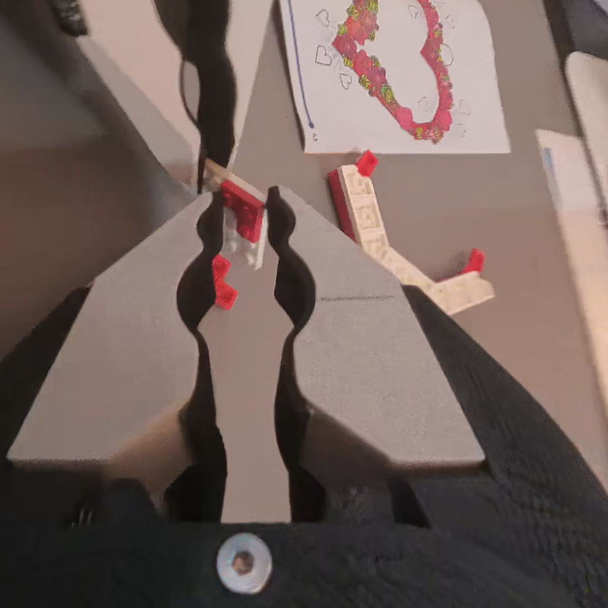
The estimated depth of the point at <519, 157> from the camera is 12.5in.
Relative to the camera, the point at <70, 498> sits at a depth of 2.4in.
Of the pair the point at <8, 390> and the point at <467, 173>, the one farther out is the point at <467, 173>.
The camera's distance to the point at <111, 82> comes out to 4.3in.
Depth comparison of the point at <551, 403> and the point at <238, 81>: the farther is the point at <551, 403>.
